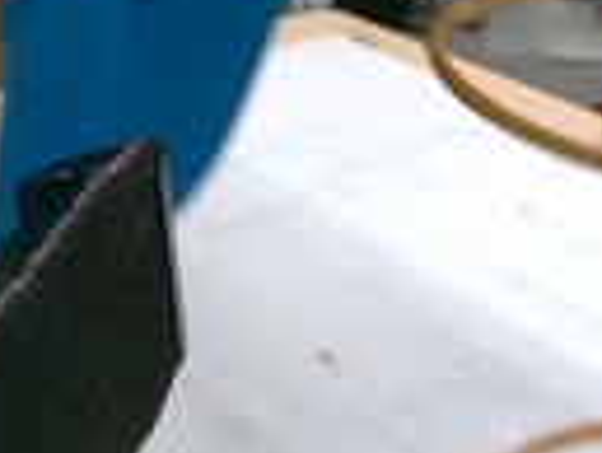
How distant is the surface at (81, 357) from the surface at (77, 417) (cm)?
0.5 cm.
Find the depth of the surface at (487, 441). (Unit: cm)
37.7 cm.
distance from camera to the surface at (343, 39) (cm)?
74.5 cm.
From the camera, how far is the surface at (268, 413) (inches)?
15.7 in.
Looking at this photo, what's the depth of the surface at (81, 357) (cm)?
8.2 cm.
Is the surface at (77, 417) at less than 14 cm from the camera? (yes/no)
Yes.
